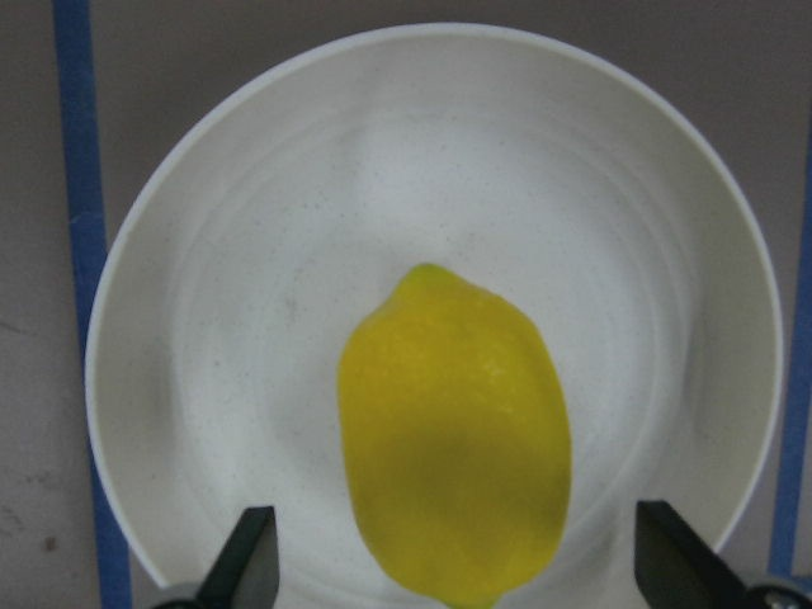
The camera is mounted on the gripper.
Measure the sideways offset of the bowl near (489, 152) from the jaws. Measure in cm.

1.2 centimetres to the right

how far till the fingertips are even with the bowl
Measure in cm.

around 2.9 centimetres

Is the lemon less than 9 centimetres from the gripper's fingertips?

yes

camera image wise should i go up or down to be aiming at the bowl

up

